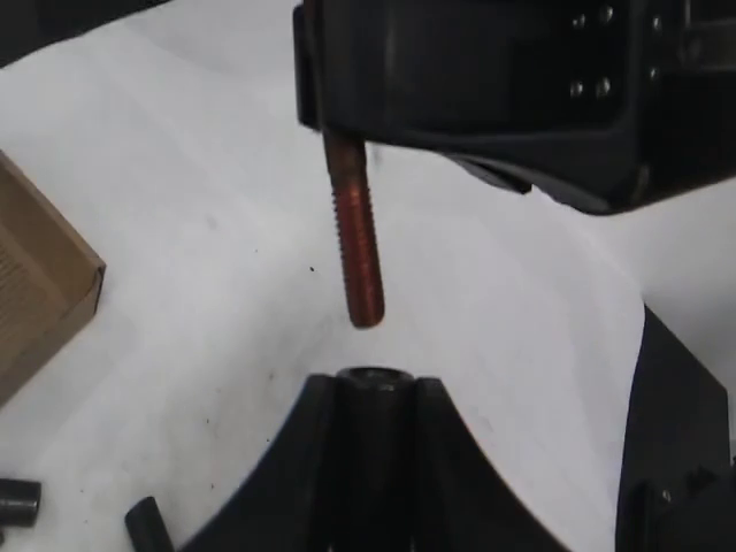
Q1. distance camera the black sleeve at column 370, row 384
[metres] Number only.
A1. 0.104

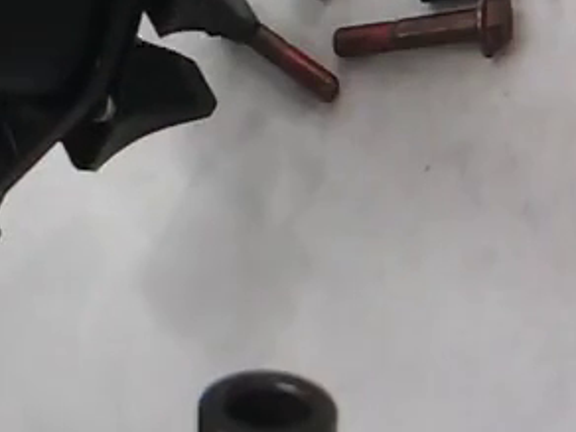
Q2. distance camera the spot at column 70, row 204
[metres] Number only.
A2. 0.407

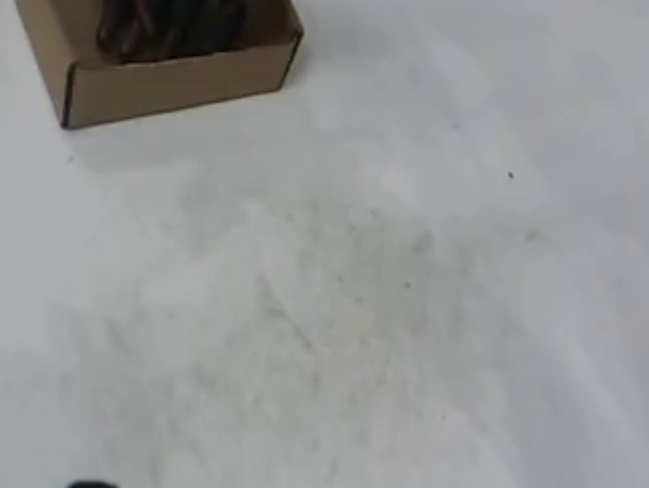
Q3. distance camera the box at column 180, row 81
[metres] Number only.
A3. 0.498

